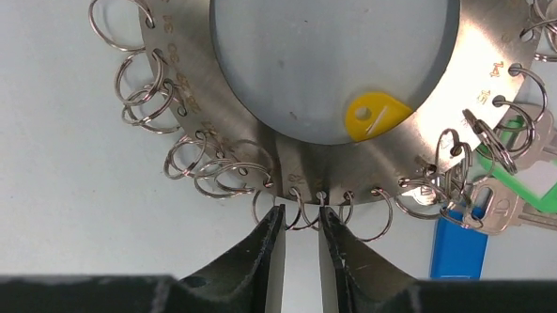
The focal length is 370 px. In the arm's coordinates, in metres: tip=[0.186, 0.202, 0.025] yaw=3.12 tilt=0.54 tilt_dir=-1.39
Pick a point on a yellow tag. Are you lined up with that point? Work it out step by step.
Yellow tag: pixel (374, 113)
Spot straight below the gripper: (305, 204)
Error right in the picture ~ 0.027 m
Error up in the picture ~ 0.041 m
Picture right, in the arm's axes = (cos(yaw), sin(yaw)) = (cos(3.12), sin(3.12)) = (-1.000, 0.022)
Picture up, in the arm's axes = (-sin(yaw), cos(yaw)) = (-0.022, -1.000)
Move = error right * picture right + error up * picture up = 0.027 * (-1.000, 0.022) + 0.041 * (-0.022, -1.000) = (-0.028, -0.040) m
New position = tip + move = (0.186, 0.202) + (-0.028, -0.040) = (0.158, 0.162) m
Distance to move = sqrt((-0.028)**2 + (-0.040)**2) = 0.049 m
Lined up (within 0.02 m)? 0.049 >= 0.02, so no
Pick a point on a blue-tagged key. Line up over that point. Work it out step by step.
Blue-tagged key: pixel (460, 247)
Spot straight below the gripper: (305, 204)
Error right in the picture ~ 0.069 m
Error up in the picture ~ -0.021 m
Picture right, in the arm's axes = (cos(yaw), sin(yaw)) = (cos(3.12), sin(3.12)) = (-1.000, 0.022)
Picture up, in the arm's axes = (-sin(yaw), cos(yaw)) = (-0.022, -1.000)
Move = error right * picture right + error up * picture up = 0.069 * (-1.000, 0.022) + (-0.021) * (-0.022, -1.000) = (-0.069, 0.023) m
New position = tip + move = (0.186, 0.202) + (-0.069, 0.023) = (0.117, 0.225) m
Distance to move = sqrt((-0.069)**2 + 0.023**2) = 0.073 m
Already lined up (within 0.02 m)? 0.073 >= 0.02, so no
